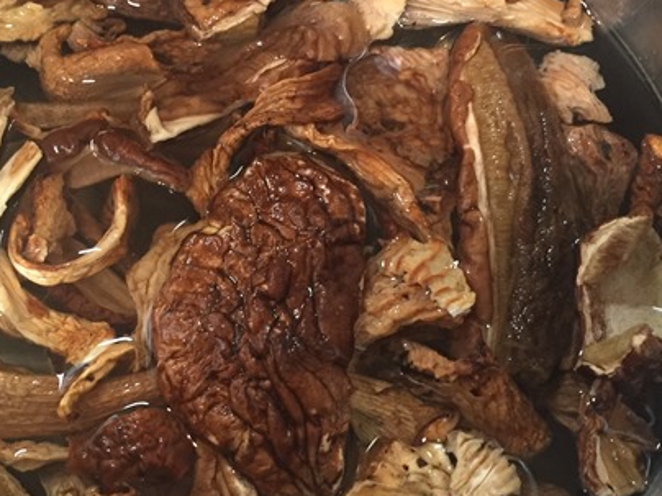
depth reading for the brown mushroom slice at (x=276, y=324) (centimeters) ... 23.5
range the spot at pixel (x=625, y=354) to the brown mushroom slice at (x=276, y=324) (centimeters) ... 6.0
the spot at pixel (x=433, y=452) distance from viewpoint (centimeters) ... 23.1
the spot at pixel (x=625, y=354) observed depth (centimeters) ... 23.8
